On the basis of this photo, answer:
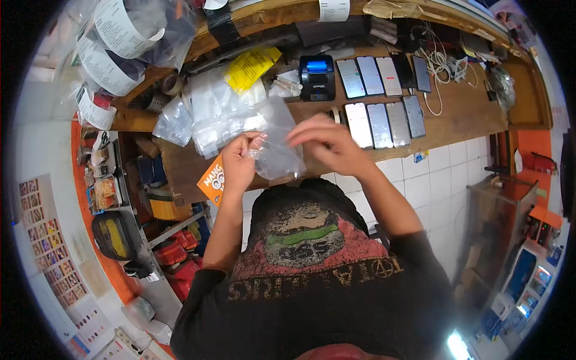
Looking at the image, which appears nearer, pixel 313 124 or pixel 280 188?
pixel 313 124

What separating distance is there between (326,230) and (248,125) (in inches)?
19.21

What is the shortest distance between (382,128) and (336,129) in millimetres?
415

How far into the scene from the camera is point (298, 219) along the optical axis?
33.3 cm

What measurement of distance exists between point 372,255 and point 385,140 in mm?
495

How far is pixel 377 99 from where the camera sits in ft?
1.905

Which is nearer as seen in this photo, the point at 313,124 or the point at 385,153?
the point at 313,124

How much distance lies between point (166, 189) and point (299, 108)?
1.204 metres

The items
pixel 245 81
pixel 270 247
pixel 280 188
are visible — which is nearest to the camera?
pixel 270 247

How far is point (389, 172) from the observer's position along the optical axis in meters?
1.340

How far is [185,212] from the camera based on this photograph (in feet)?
4.322

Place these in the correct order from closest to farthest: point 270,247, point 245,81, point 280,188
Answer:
point 270,247, point 245,81, point 280,188

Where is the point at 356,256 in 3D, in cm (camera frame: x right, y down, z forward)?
(8.7, 11.1, 22.5)

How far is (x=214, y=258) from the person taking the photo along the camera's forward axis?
369 millimetres

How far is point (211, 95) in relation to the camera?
1.981ft

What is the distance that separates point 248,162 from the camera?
344 mm

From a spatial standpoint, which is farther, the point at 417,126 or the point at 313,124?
the point at 417,126

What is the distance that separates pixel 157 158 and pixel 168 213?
48.2 cm

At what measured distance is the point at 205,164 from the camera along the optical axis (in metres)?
0.706

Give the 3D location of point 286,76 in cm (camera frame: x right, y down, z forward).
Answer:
(-2.1, -34.7, 58.1)

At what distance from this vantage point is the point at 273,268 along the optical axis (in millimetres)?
230

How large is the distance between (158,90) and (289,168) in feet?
2.261

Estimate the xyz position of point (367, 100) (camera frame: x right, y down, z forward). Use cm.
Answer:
(26.6, -27.0, 58.5)
